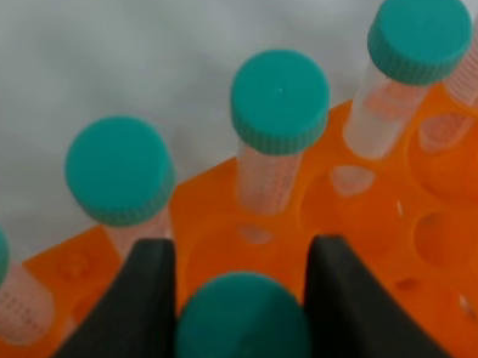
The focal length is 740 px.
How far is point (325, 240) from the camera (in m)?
0.118
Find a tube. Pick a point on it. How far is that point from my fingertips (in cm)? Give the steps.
Where the fingertips would meet: pixel (243, 291), depth: about 12.4 cm
Tube: pixel (242, 340), depth: about 10.4 cm
Ahead = object depth - fingertip depth = 10.4 - 12.4 = -2.0 cm
Right of the fingertips: about -0.1 cm
Down from the fingertips: about 0.2 cm
Total distance = sqrt(ahead^2 + right^2 + down^2) = sqrt((-2.0)^2 + (-0.1)^2 + 0.2^2) = 2.0 cm
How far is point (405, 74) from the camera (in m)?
0.176
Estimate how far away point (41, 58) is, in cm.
30.1
